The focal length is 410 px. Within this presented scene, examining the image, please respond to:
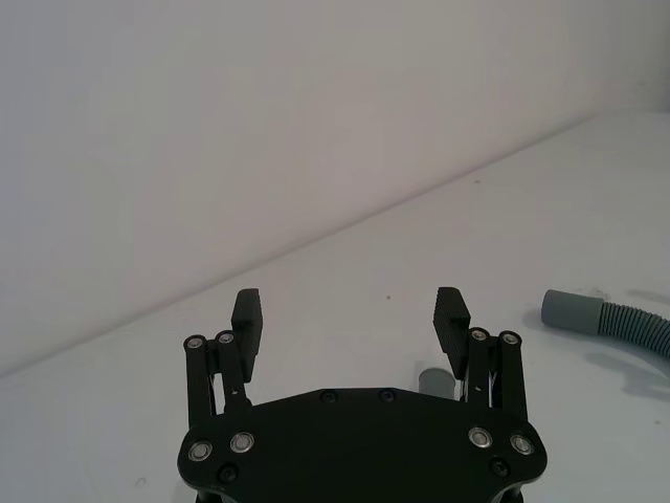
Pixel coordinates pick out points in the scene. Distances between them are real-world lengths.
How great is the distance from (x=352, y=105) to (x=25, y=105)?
342mm

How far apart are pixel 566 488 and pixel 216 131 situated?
1.402 feet

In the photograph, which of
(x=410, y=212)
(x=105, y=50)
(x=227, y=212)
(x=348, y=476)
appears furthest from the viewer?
(x=410, y=212)

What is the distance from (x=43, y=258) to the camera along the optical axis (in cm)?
39.2

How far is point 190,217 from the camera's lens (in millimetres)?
459

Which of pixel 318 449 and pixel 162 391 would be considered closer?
pixel 318 449

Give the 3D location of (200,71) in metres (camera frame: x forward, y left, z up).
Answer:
(0.411, 0.134, 0.182)

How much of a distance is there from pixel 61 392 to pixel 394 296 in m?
0.349

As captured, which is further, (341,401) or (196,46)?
(196,46)

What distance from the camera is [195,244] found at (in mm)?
474

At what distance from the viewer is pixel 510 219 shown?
514 millimetres

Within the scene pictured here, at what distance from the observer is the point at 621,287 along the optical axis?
36.4cm

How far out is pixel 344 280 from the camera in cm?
47.8

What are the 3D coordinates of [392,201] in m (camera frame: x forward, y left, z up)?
(0.618, -0.087, 0.077)

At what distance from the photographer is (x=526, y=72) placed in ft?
2.116

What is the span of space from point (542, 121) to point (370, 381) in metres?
0.600

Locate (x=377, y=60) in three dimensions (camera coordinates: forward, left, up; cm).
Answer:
(51.2, -5.4, 24.1)

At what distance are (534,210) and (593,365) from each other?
26.3 cm

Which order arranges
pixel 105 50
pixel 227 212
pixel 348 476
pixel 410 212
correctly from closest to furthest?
pixel 348 476 < pixel 105 50 < pixel 227 212 < pixel 410 212

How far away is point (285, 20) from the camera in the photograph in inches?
17.37

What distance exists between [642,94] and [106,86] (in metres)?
0.975

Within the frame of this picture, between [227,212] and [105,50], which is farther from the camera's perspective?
[227,212]

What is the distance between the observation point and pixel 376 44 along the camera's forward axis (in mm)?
502
